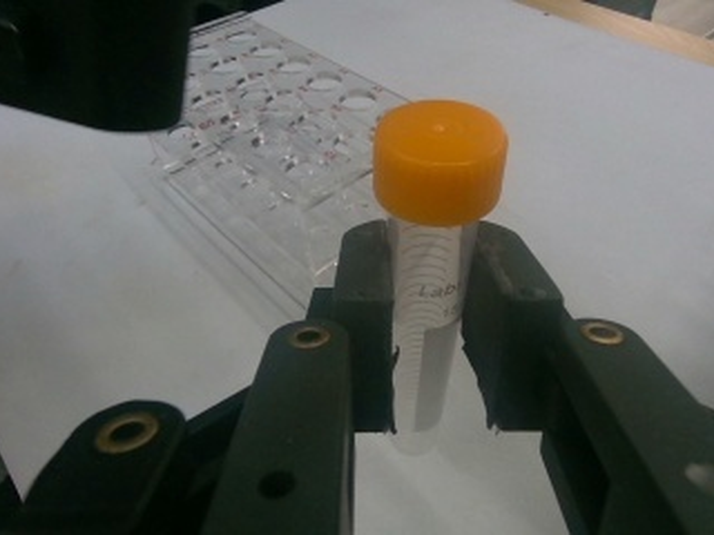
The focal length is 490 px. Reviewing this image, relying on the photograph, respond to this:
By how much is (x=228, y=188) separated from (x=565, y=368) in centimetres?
25.6

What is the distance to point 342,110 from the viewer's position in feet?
0.703

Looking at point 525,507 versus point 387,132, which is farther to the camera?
point 525,507

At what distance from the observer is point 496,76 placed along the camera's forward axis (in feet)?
1.193

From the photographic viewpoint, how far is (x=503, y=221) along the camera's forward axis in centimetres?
26.1

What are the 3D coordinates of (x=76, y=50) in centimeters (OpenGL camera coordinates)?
(-3.5, 2.8, -6.4)

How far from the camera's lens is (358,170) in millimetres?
184

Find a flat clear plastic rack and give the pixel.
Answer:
(277, 146)

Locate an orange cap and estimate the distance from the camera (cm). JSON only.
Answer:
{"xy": [440, 161], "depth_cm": 6.1}

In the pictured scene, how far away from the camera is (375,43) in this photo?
1.345ft

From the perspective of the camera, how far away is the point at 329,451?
54mm

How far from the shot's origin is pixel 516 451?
180 mm

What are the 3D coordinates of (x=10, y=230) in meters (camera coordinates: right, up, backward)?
(-0.191, 0.020, -0.281)

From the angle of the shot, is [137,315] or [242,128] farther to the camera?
[137,315]

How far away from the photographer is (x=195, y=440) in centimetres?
6.5

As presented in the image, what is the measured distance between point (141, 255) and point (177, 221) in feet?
0.090

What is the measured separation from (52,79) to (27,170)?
30.1 cm

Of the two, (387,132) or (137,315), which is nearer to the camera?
(387,132)

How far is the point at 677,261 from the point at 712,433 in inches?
8.71
